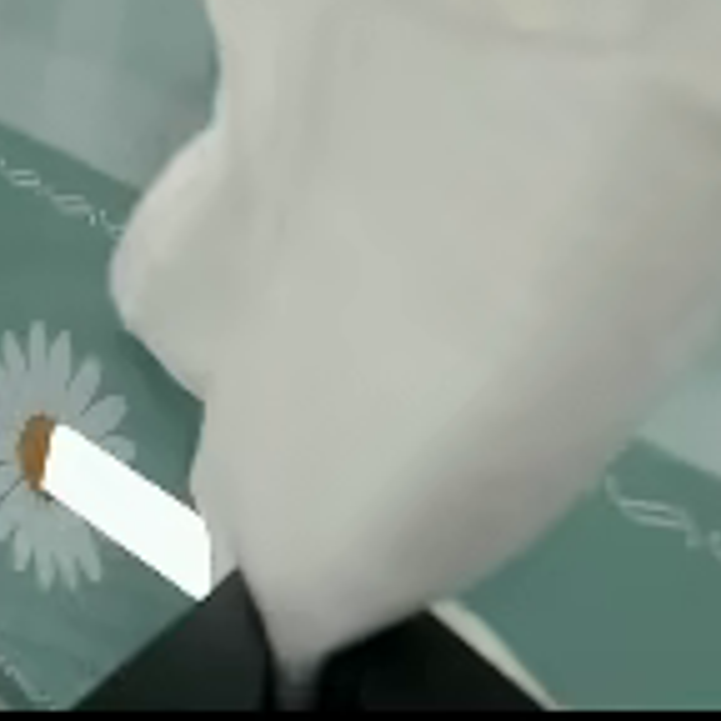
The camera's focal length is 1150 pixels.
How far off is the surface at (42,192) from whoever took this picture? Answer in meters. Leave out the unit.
0.497
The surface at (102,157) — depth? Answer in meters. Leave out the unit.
0.472
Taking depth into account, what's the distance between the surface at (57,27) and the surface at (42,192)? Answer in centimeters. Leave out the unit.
7.1
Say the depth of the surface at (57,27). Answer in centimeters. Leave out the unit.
47.9
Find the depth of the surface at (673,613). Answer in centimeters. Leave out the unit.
37.0
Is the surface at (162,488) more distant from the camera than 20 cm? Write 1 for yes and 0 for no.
1
